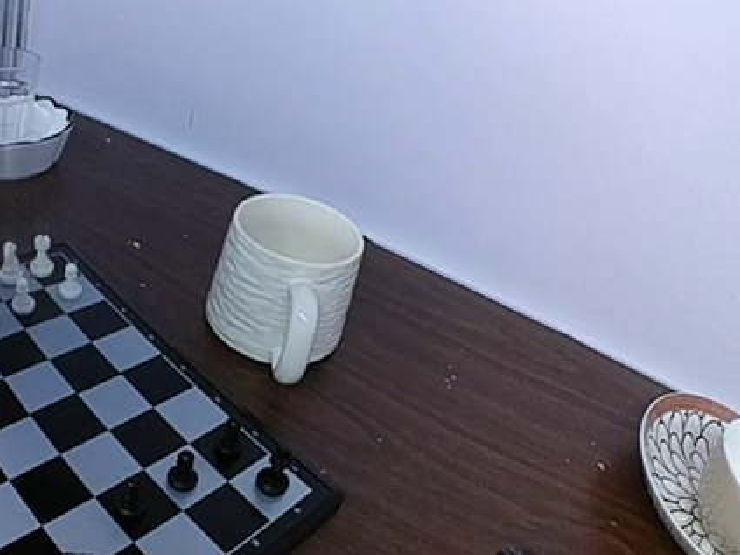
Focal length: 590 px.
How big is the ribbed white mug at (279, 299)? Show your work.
True size ≈ 12.2 cm
Edge pixels: (261, 359), (309, 201)
Size in the image = √((309 - 261)² + (359 - 201)²) = 165 px
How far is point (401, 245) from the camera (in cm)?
60.9
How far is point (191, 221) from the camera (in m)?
0.540
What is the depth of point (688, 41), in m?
0.407
